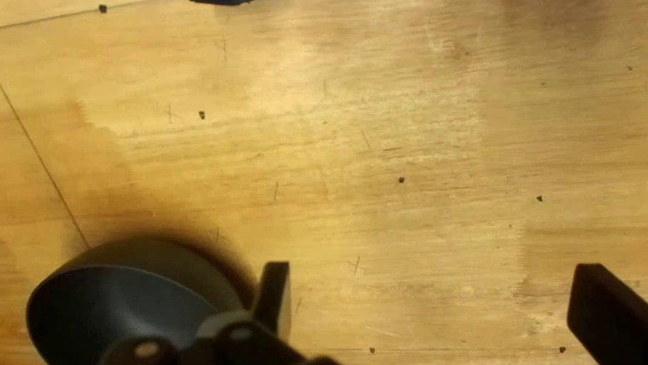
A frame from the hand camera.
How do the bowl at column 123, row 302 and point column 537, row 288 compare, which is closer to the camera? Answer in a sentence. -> Point column 537, row 288 is in front.
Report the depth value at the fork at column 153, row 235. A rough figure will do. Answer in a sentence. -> The camera can't see the fork from here.
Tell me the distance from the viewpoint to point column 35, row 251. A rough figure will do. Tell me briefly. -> Maybe 45 cm.
